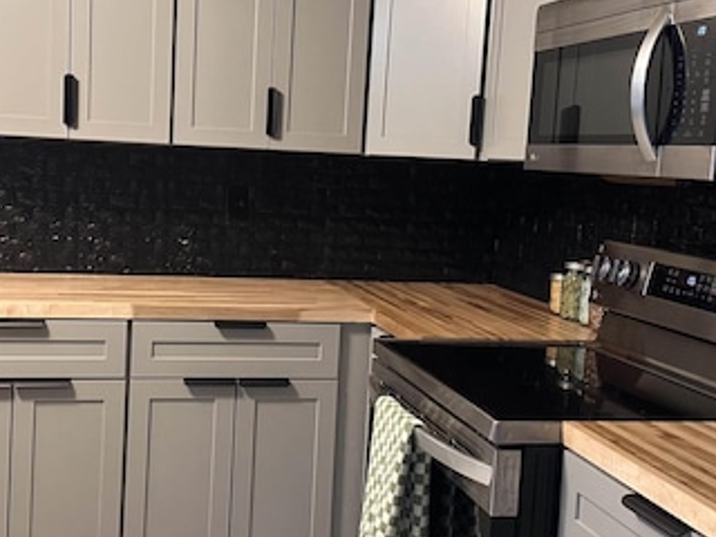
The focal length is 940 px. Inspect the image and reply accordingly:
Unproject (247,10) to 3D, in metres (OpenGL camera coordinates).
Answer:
(-0.34, 0.79, -2.83)

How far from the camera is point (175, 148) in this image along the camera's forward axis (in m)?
3.10

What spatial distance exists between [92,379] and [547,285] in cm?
146

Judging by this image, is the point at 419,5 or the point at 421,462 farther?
the point at 419,5

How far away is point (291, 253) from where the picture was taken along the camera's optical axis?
3247 millimetres

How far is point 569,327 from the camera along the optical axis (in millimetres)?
2635

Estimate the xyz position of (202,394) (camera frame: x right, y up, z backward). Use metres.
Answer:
(-0.44, -0.36, -2.64)

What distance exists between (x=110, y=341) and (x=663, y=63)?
158 centimetres

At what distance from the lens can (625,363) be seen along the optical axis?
7.20 ft

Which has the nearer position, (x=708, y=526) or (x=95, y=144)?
(x=708, y=526)

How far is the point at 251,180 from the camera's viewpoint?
10.5 ft

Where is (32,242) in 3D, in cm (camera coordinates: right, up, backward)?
(-107, 8, -301)

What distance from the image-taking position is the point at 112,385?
8.42 feet

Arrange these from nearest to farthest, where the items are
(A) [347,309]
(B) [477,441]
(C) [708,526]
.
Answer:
1. (C) [708,526]
2. (B) [477,441]
3. (A) [347,309]

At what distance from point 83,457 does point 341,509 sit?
766 millimetres

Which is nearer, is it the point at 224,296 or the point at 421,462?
the point at 421,462

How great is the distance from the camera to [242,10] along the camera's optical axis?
2827mm

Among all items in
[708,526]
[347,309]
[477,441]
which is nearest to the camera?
[708,526]

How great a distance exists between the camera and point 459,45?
9.24 ft

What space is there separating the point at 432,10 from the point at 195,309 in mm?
1152

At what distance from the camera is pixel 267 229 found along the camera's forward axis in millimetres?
3215

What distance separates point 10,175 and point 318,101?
3.40 feet

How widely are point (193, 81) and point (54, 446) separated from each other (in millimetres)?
1145
